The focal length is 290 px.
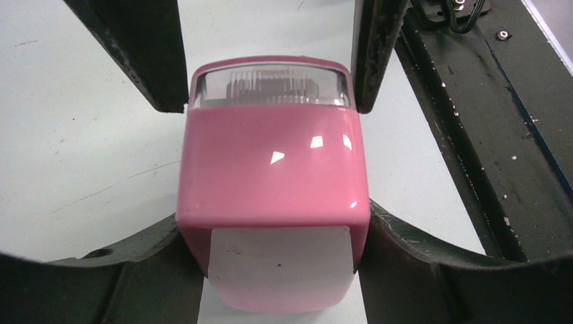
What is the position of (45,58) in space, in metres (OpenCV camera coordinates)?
(-0.267, -0.114, 0.316)

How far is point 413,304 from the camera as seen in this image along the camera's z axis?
7.2 cm

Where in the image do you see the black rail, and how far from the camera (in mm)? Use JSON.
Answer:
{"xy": [486, 135], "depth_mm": 266}

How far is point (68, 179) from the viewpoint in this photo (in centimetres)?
27.0

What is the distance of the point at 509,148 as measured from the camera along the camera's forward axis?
0.26 m

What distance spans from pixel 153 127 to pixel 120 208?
8.2cm

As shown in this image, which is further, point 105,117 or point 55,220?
point 105,117

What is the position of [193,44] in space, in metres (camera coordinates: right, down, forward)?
(-0.103, -0.128, 0.313)

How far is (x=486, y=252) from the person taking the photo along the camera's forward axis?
0.781 feet

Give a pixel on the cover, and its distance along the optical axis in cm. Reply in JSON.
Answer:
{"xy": [271, 86], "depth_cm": 6.4}

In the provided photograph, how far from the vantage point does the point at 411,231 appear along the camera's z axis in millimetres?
92

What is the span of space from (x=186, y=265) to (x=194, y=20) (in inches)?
12.11

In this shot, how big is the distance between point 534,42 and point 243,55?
0.964 feet

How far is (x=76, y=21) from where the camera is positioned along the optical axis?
33.1cm

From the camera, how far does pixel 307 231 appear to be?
0.06 meters

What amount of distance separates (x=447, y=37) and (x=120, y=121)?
0.34 m

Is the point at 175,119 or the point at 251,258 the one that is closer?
the point at 251,258

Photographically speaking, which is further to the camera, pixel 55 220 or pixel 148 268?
pixel 55 220

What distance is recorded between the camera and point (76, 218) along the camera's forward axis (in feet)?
0.85
